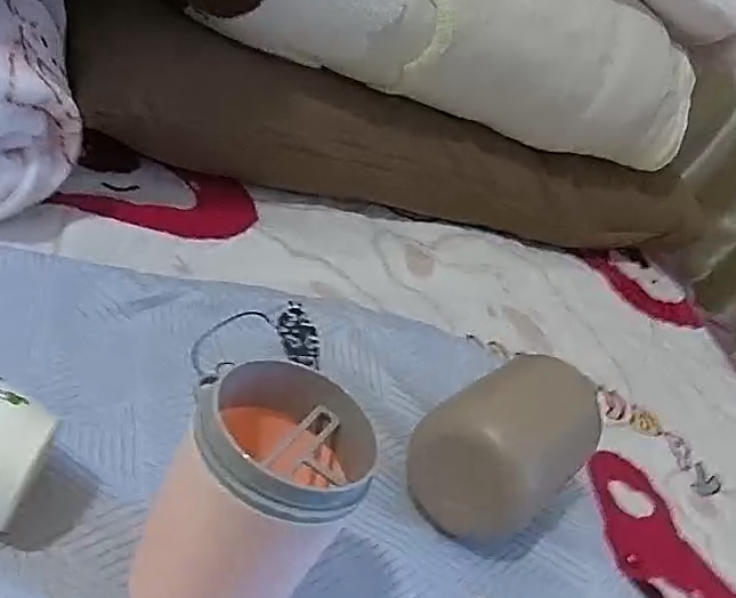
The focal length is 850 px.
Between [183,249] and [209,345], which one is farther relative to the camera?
[183,249]

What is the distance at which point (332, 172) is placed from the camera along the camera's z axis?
0.662m

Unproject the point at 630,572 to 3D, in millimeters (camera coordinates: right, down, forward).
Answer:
(177, 173, 522)

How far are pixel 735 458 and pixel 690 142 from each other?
2.422 ft

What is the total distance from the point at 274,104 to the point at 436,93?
135 mm

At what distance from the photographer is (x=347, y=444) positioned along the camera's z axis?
277 mm

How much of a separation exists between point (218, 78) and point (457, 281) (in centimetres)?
24.8

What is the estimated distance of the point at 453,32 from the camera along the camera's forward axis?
613 millimetres

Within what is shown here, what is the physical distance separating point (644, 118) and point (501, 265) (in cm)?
19.3

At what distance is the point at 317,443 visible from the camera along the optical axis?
0.275 metres

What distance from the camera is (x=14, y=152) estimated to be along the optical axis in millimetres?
450

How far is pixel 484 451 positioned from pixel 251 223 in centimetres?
28.9

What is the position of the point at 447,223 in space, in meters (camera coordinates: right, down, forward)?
(0.071, -0.068, 0.755)

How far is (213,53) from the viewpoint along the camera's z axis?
23.01 inches

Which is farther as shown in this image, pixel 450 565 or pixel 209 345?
pixel 209 345

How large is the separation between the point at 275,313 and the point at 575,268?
395mm

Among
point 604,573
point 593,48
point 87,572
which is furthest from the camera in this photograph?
point 593,48

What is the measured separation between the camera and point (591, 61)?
68.5 centimetres

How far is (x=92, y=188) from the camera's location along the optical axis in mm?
571

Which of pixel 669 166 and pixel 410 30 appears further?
pixel 669 166

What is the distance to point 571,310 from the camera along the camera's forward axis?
0.751 metres

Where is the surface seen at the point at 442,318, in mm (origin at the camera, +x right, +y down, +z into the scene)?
(56, 14, 637)

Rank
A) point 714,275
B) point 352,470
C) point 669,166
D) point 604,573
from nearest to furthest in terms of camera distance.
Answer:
point 352,470, point 604,573, point 669,166, point 714,275
